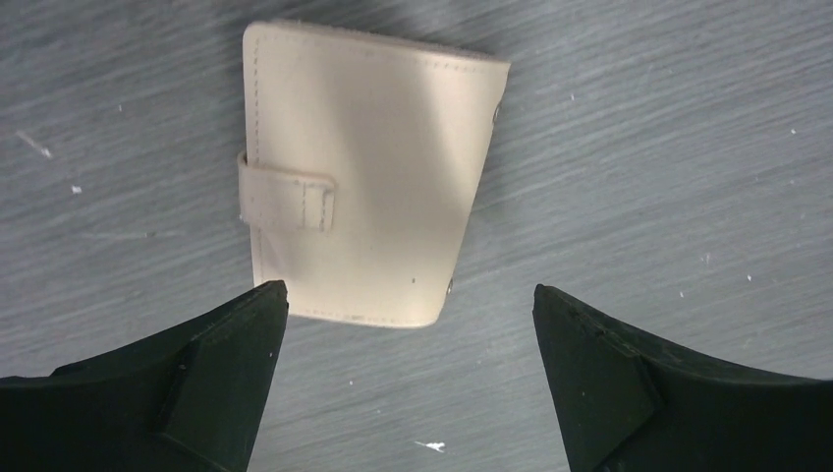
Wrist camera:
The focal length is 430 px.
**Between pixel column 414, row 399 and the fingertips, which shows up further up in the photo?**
the fingertips

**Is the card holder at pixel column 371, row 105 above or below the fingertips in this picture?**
above

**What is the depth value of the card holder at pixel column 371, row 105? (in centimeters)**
12.3

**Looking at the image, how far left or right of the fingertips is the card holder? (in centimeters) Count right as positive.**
-1.0

